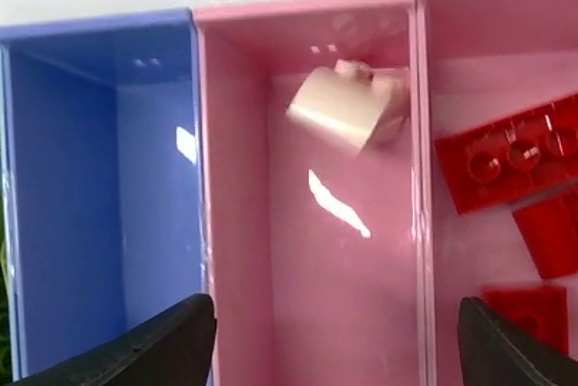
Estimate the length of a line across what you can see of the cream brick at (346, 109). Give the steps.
Actual size: about 3.2 cm
Endpoints: (337, 146), (360, 62)
Size in pixels = sqrt((360 - 337)^2 + (146 - 62)^2) = 87 px
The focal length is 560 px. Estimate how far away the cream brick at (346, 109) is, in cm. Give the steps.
Distance = focal length * actual size / size in pixels = 560 * 3.2 / 87 = 20.6 cm
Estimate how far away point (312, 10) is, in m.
0.18
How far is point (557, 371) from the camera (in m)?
0.09
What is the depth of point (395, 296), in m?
0.25
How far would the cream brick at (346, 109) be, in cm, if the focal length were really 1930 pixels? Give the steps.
Distance = focal length * actual size / size in pixels = 1930 * 3.2 / 87 = 71.0 cm
